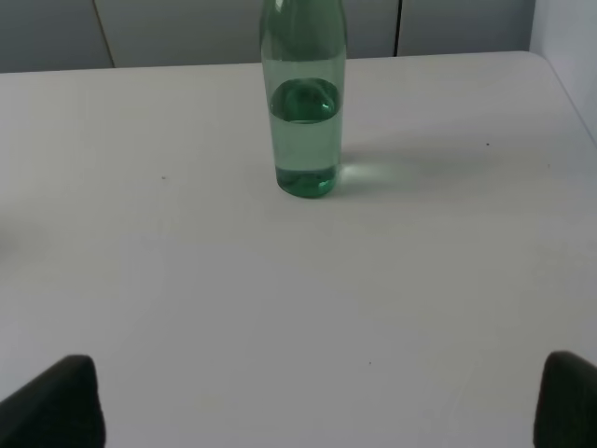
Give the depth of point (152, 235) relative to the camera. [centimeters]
50 centimeters.
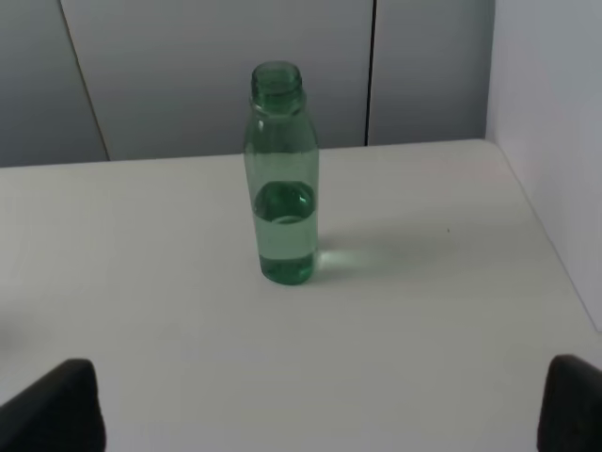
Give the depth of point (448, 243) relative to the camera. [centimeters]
63 centimeters.
